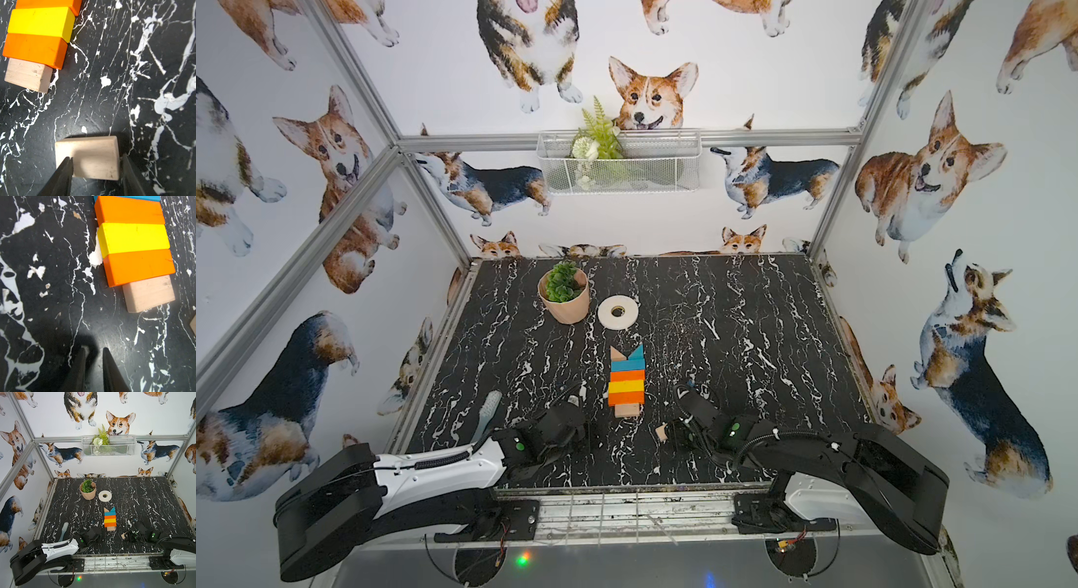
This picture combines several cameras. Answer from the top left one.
Question: is it lined up with the loose wood block near (x=91, y=151) within 3cm or not
a: Yes b: No
Answer: a

